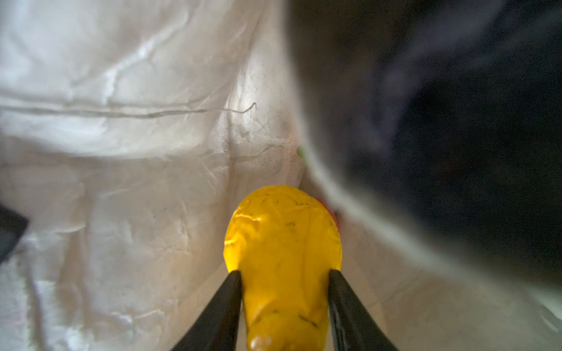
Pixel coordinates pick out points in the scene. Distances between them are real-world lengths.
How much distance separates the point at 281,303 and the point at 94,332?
3.74 inches

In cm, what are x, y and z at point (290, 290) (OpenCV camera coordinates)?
(0.3, 4.6, 8.0)

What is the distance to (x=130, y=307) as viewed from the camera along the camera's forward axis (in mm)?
104

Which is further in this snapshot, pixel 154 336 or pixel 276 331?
pixel 154 336

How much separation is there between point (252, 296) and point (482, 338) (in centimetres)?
14.6

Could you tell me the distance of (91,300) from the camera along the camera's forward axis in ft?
0.309

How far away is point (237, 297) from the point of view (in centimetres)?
8.4

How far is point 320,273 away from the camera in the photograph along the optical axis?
0.089m

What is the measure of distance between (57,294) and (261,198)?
95 millimetres

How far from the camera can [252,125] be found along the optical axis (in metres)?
0.171

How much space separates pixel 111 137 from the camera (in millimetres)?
84

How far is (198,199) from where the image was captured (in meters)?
0.135

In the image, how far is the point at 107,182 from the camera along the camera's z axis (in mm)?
100

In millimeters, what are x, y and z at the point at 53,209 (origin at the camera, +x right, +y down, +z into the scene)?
(-98, 16, 84)

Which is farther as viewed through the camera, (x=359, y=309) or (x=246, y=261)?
(x=246, y=261)

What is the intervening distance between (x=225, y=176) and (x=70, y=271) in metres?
0.094

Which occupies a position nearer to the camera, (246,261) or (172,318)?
(246,261)

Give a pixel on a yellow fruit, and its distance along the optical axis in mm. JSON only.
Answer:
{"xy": [282, 231], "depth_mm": 94}
